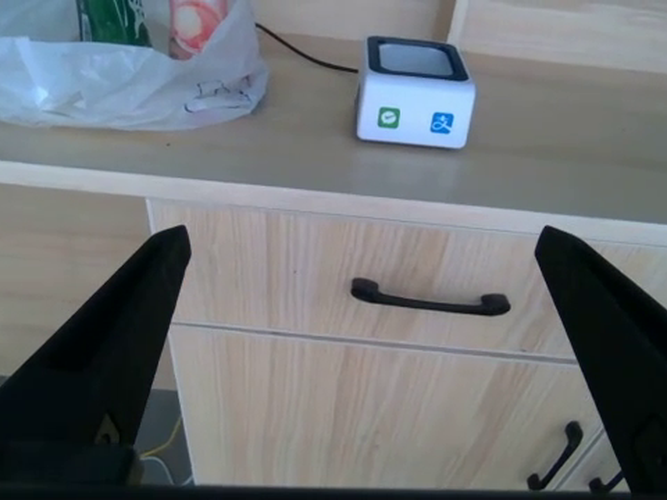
Which is at less depth: the wooden drawers at x=305, y=278 or the surface at x=281, y=392?

the wooden drawers at x=305, y=278

Is the surface at x=609, y=234 nearer the camera than the surface at x=506, y=132, or is it the reverse?

the surface at x=609, y=234

So how far away from us is the surface at x=632, y=188 in this picture?

14.6 inches

The surface at x=514, y=432 nearer to the lens than the surface at x=141, y=263?

no

Range to the surface at x=588, y=164?

15.9 inches

Let me check the distance from the wooden drawers at x=305, y=278 to the surface at x=506, y=132.

9.9 inches

